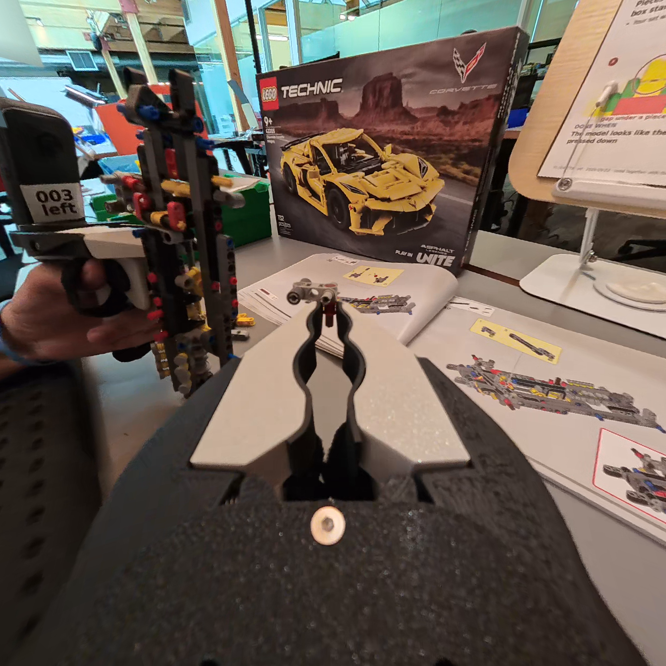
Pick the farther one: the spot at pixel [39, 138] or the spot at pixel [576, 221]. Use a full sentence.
In this photo, of the spot at pixel [39, 138] and the spot at pixel [576, 221], the more distant one is the spot at pixel [576, 221].
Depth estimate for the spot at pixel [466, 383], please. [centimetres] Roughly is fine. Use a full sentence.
Measured from the camera, the spot at pixel [466, 383] is 26 cm away.
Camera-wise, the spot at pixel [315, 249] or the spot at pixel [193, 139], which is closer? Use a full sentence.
Of the spot at pixel [315, 249] and the spot at pixel [193, 139], the camera is closer to the spot at pixel [193, 139].
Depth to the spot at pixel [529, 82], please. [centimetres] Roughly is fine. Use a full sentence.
In camera coordinates, the spot at pixel [529, 82] has a depth of 208 cm.
